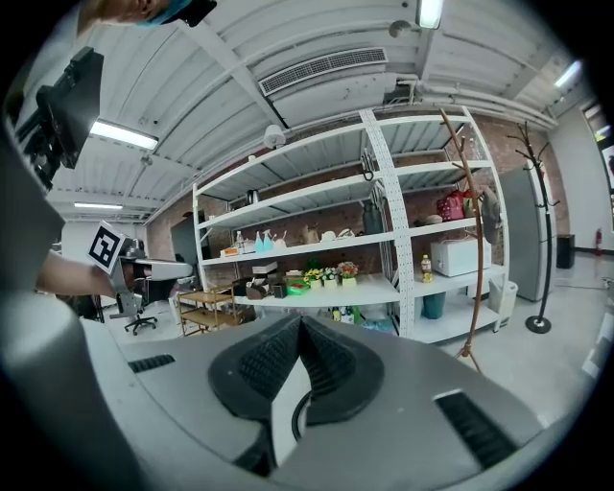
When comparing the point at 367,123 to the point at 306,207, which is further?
the point at 306,207

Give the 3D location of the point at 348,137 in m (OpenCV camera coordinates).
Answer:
(0.379, -0.890, 1.032)

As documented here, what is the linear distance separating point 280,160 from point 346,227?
98.4 centimetres

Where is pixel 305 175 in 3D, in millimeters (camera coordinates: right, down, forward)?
(26, -809, 1638)

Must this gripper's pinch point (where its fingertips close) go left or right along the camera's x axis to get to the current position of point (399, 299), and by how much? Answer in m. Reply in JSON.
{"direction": "right", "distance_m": 0.668}

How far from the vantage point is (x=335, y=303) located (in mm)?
1011

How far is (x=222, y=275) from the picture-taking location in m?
2.25

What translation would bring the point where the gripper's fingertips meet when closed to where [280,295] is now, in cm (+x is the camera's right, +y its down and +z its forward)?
(-18.7, 39.0, 109.2)

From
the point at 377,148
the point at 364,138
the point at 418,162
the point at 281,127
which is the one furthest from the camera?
the point at 281,127

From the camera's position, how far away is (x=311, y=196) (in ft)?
3.92

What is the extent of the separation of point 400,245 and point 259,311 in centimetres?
163.8

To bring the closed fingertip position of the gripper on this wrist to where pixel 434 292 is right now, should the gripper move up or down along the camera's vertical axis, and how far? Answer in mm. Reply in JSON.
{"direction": "down", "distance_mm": 288}

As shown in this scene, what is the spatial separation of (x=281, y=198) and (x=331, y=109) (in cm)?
134.1

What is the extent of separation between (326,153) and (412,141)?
0.87 metres

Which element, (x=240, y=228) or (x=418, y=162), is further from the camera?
(x=240, y=228)

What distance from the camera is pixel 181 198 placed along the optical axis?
266.2cm

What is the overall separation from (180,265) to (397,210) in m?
1.08

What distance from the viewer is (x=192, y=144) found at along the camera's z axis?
1724 mm

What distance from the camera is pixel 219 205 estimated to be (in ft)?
7.34

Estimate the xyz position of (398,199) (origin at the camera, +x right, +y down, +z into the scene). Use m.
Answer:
(0.628, -0.291, 0.842)

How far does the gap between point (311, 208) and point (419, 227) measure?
112.0 centimetres

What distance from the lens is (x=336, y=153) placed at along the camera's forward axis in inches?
50.23

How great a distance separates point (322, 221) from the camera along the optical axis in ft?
5.47

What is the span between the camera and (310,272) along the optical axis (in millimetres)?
1350

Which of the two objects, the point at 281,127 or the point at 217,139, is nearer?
the point at 281,127

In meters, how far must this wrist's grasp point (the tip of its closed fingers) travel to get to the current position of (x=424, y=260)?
1.19

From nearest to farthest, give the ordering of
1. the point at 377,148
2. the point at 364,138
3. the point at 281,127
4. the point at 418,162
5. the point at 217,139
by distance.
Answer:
the point at 377,148, the point at 364,138, the point at 418,162, the point at 281,127, the point at 217,139
